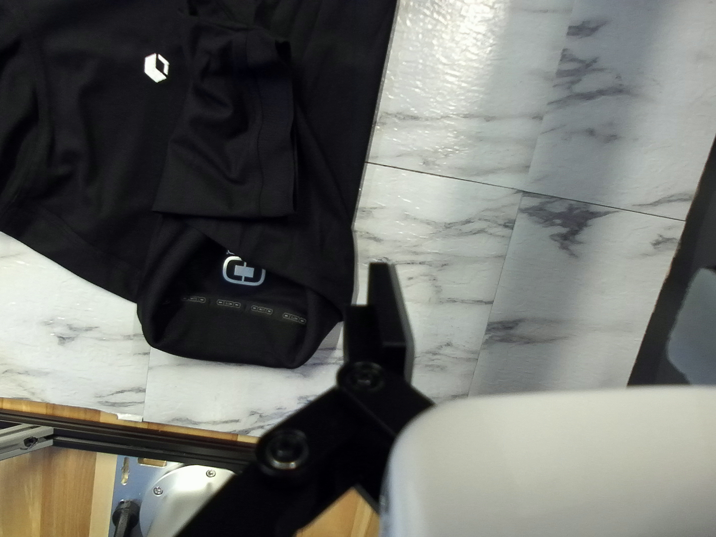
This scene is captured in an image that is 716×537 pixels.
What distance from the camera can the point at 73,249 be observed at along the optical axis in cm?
43.8

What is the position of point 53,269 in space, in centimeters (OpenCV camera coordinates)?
(-26.8, 0.1, 44.6)

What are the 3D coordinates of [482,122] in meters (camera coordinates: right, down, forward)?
(0.106, -0.125, 0.458)

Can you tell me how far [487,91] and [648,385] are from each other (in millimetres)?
331

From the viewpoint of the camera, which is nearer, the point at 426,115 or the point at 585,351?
the point at 426,115

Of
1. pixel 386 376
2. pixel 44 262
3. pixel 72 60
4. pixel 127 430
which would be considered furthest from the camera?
pixel 127 430

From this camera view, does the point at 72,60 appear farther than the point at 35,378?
No

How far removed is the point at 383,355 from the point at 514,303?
1.380 ft

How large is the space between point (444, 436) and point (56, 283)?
46.9cm

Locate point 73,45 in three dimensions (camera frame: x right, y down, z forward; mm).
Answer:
(-224, -175, 400)

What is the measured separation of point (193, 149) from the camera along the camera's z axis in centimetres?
43.4

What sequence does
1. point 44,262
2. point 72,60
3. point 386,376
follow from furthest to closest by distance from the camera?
point 44,262
point 72,60
point 386,376

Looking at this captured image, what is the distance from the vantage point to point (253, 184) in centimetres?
44.2

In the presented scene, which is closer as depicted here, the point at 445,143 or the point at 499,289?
the point at 445,143

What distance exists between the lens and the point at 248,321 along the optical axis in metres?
0.466

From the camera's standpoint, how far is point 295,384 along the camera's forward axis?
50.0 cm

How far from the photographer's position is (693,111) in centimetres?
47.3

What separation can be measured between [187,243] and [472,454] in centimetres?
40.0

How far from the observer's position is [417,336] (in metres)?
0.502

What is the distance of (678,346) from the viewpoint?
6.02 inches

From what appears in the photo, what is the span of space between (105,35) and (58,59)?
0.042 meters

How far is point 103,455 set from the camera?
1.632 ft

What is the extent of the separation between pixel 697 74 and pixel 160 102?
45.2cm
